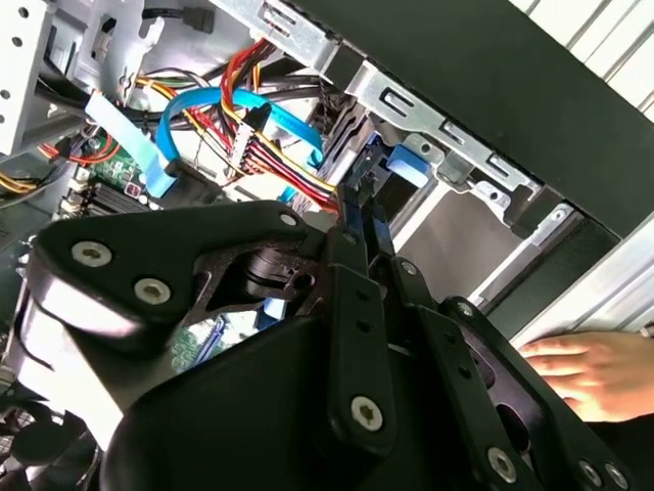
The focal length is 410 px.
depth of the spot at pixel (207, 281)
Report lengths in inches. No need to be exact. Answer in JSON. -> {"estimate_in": 4}
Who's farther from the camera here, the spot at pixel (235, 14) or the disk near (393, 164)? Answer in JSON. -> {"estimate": "disk near (393, 164)"}
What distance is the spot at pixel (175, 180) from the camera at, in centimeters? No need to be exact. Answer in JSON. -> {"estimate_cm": 11}
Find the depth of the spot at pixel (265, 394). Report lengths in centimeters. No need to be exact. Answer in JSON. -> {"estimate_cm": 7}
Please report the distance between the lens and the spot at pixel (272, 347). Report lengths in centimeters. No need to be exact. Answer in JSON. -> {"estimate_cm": 8}
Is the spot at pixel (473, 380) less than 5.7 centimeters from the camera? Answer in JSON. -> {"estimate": false}
